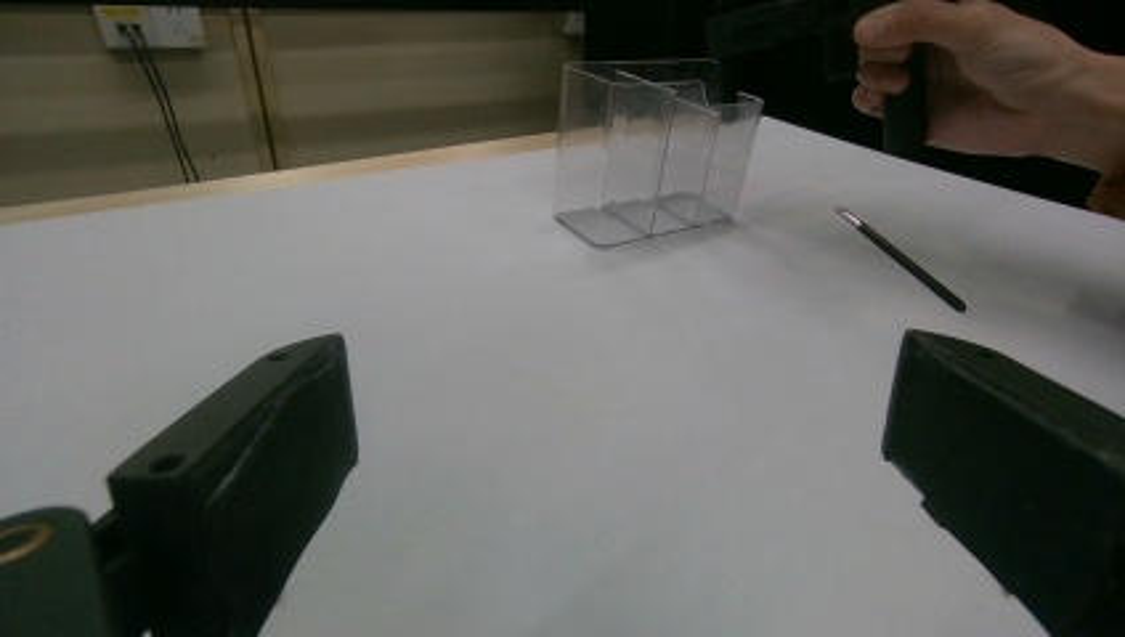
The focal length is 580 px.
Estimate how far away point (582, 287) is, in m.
0.324
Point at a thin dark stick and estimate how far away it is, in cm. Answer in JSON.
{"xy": [853, 218], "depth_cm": 43.7}
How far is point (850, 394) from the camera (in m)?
0.263
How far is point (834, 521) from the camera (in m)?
0.202
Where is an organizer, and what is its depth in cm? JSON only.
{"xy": [654, 141], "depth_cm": 34.2}
